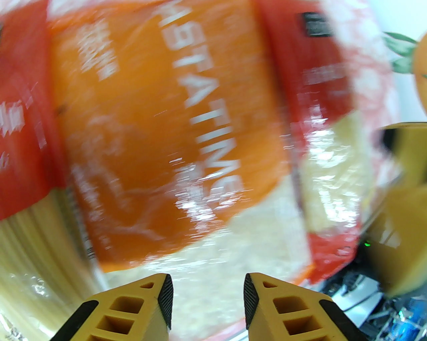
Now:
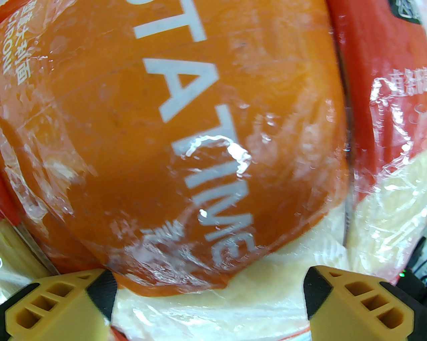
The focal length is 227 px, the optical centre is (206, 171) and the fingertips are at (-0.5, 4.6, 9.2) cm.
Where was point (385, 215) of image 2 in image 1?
[322, 167]
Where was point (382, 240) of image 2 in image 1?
[327, 189]
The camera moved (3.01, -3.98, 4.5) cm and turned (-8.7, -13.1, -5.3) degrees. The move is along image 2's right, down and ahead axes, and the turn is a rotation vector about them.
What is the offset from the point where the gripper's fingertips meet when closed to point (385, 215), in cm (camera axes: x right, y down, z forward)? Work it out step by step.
Match in image 1: (322, 167)
Lens distortion: too large to triangulate
Depth ~ 9.0 cm
Right of the camera ~ 9.7 cm
Down from the camera ~ 2.4 cm
Offset = (right, down, depth) - fingertips = (9.7, 2.4, 9.0) - (-0.5, 4.6, 9.2) = (10.2, -2.2, -0.2) cm
Between the fingers? no
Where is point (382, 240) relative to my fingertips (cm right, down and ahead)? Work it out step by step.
Match in image 1: (327, 189)
Lens distortion: too large to triangulate
Depth ~ 10.0 cm
Right of the camera ~ 10.9 cm
Down from the camera ~ 4.2 cm
Offset = (right, down, depth) - fingertips = (10.9, 4.2, 10.0) - (-0.5, 4.6, 9.2) = (11.4, -0.4, 0.8) cm
Between the fingers? no
